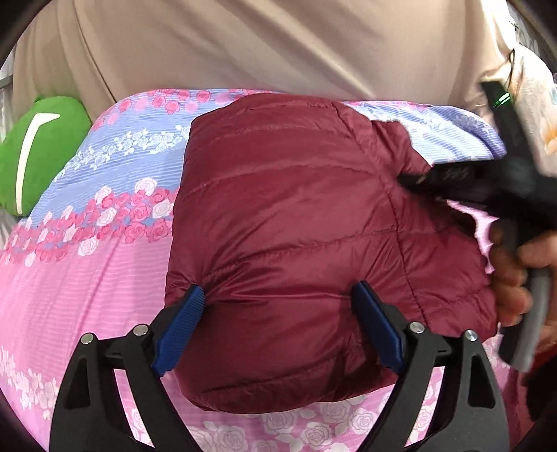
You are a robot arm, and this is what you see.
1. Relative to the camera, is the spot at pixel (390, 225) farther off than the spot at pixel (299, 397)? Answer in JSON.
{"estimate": true}
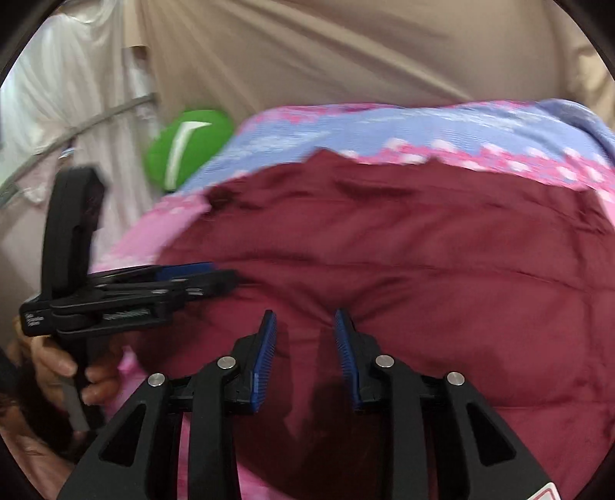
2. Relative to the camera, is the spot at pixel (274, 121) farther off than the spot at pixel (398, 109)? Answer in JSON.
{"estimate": true}
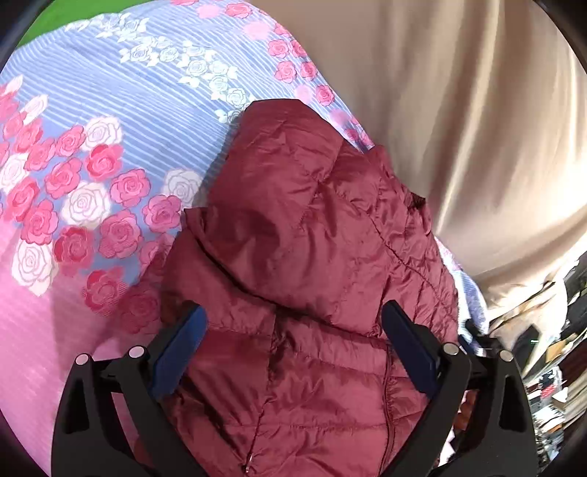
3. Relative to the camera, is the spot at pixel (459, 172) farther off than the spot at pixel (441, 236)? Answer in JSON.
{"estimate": false}
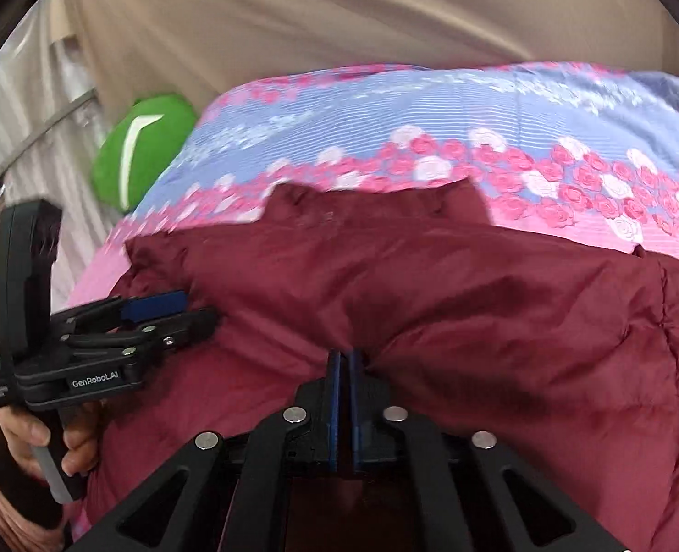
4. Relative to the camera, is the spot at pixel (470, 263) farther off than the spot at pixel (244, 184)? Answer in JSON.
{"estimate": false}
